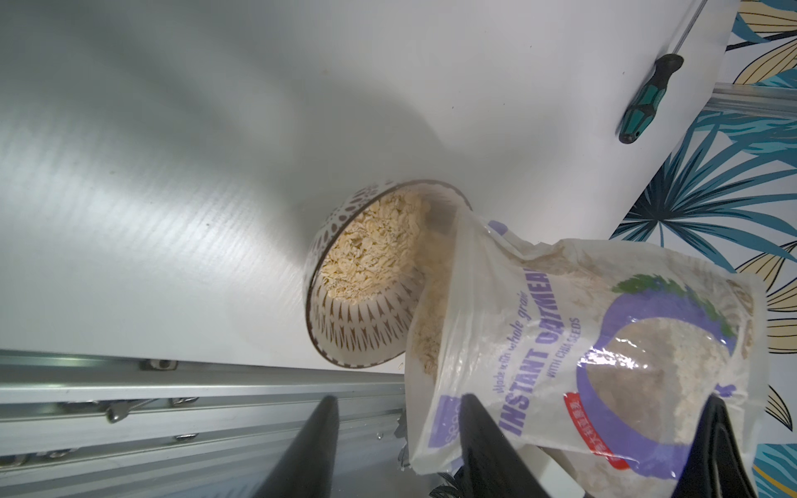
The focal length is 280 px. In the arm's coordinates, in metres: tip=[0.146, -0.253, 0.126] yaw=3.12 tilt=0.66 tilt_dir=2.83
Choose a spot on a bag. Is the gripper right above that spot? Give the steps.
Bag: pixel (593, 336)
Spot straight below the gripper: (286, 242)
Gap right in the image: about 0.092 m
Gap up in the image: about -0.009 m
Image right, in the arm's axes = (cos(yaw), sin(yaw)) = (cos(3.12), sin(3.12)) = (-1.000, 0.022)
Image up, in the arm's axes = (-sin(yaw), cos(yaw)) = (-0.022, -1.000)
Move = gap right * image right + gap up * image up = 0.092 * (-1.000, 0.022) + (-0.009) * (-0.022, -1.000) = (-0.092, 0.011) m
New position = tip + move = (0.146, -0.253) + (-0.092, 0.011) = (0.054, -0.242) m
Distance to move = sqrt((-0.092)^2 + 0.011^2) = 0.093 m
Lined up (within 0.02 m)? 0.093 >= 0.02, so no
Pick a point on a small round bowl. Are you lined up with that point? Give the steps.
Small round bowl: pixel (358, 333)
Spot straight below the gripper: (286, 242)
Gap right in the image: about 0.021 m
Gap up in the image: about -0.056 m
Image right, in the arm's axes = (cos(yaw), sin(yaw)) = (cos(3.12), sin(3.12)) = (-1.000, 0.022)
Image up, in the arm's axes = (-sin(yaw), cos(yaw)) = (-0.022, -1.000)
Move = gap right * image right + gap up * image up = 0.021 * (-1.000, 0.022) + (-0.056) * (-0.022, -1.000) = (-0.020, 0.056) m
New position = tip + move = (0.146, -0.253) + (-0.020, 0.056) = (0.126, -0.197) m
Distance to move = sqrt((-0.020)^2 + 0.056^2) = 0.059 m
Lined up (within 0.02 m)? 0.059 >= 0.02, so no
